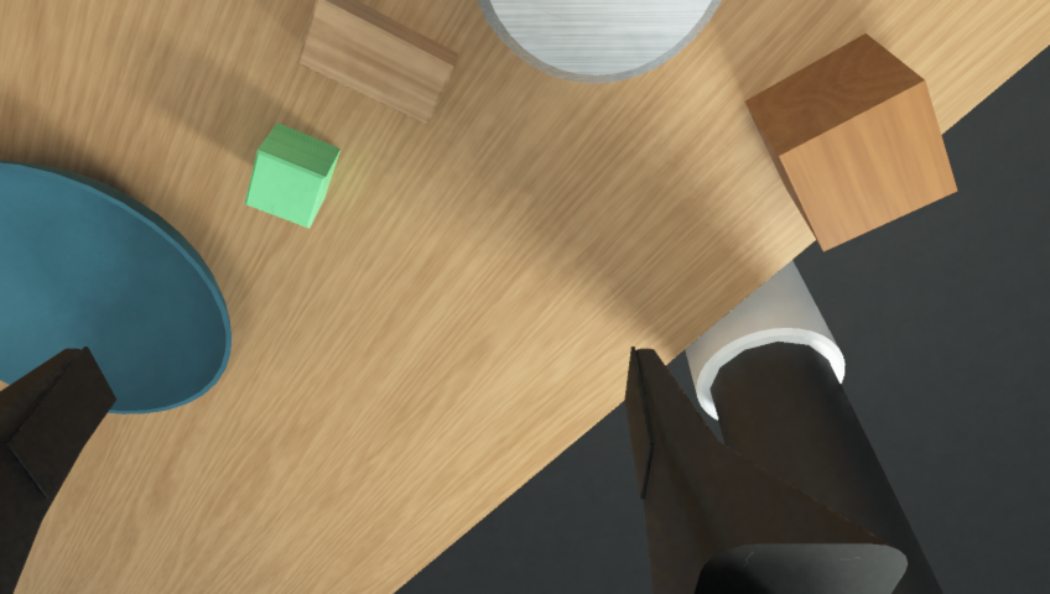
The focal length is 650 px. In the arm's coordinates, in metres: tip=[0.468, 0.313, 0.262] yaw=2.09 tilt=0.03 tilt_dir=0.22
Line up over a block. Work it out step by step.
Block: at (377, 57)
Where the gripper would land: (462, 31)
Error right in the picture ≈ -0.036 m
Error up in the picture ≈ -0.005 m
Picture right, in the arm's axes = (cos(yaw), sin(yaw)) = (cos(2.09), sin(2.09)) = (-0.496, 0.868)
Picture up, in the arm's axes = (-sin(yaw), cos(yaw)) = (-0.868, -0.496)
Move = error right · picture right + error up · picture up = -0.036 · (-0.496, 0.868) + (-0.005) · (-0.868, -0.496) = (0.022, -0.029) m
Goal = tip + move = (0.468, 0.313) + (0.022, -0.029) = (0.490, 0.284) m
Distance to move = √(0.022² + (-0.029)²) = 0.036 m
Lined up to begin with (within 0.02 m)? 0.036 ≥ 0.02, so no
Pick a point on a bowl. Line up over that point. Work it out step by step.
Bowl: at (105, 290)
Where the gripper would land: (462, 31)
Error right in the picture ≈ -0.221 m
Error up in the picture ≈ -0.147 m
Picture right, in the arm's axes = (cos(yaw), sin(yaw)) = (cos(2.09), sin(2.09)) = (-0.496, 0.868)
Picture up, in the arm's axes = (-sin(yaw), cos(yaw)) = (-0.868, -0.496)
Move = error right · picture right + error up · picture up = -0.221 · (-0.496, 0.868) + (-0.147) · (-0.868, -0.496) = (0.237, -0.119) m
Goal = tip + move = (0.468, 0.313) + (0.237, -0.119) = (0.705, 0.194) m
Distance to move = √(0.237² + (-0.119)²) = 0.265 m
Lined up to begin with (within 0.02 m)? 0.265 ≥ 0.02, so no
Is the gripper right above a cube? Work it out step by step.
Cube: at (291, 175)
Where the gripper would land: (462, 31)
Error right in the picture ≈ -0.081 m
Error up in the picture ≈ -0.055 m
Picture right, in the arm's axes = (cos(yaw), sin(yaw)) = (cos(2.09), sin(2.09)) = (-0.496, 0.868)
Picture up, in the arm's axes = (-sin(yaw), cos(yaw)) = (-0.868, -0.496)
Move = error right · picture right + error up · picture up = -0.081 · (-0.496, 0.868) + (-0.055) · (-0.868, -0.496) = (0.088, -0.043) m
Goal = tip + move = (0.468, 0.313) + (0.088, -0.043) = (0.556, 0.270) m
Distance to move = √(0.088² + (-0.043)²) = 0.098 m
Lined up (within 0.02 m)? 0.098 ≥ 0.02, so no
